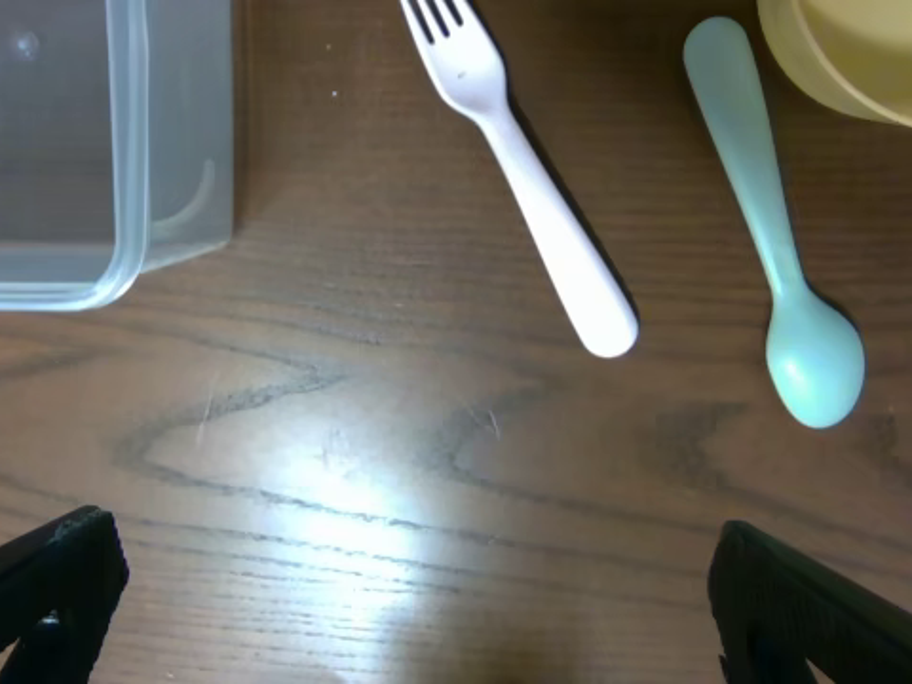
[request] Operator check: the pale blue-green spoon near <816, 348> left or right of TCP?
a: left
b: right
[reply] b
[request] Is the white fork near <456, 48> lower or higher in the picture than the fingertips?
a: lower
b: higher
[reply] b
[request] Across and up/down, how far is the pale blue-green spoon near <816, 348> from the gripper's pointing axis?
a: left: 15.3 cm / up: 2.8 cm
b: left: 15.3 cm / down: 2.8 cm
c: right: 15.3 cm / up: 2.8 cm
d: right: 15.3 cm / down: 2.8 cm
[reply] d
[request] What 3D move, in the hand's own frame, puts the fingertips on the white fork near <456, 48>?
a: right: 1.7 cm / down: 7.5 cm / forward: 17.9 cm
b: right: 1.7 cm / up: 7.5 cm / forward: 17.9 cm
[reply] b
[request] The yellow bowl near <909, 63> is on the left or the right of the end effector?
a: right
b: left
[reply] a
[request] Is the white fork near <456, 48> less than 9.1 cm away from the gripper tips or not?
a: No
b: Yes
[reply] a
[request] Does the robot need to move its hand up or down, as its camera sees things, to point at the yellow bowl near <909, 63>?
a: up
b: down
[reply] a
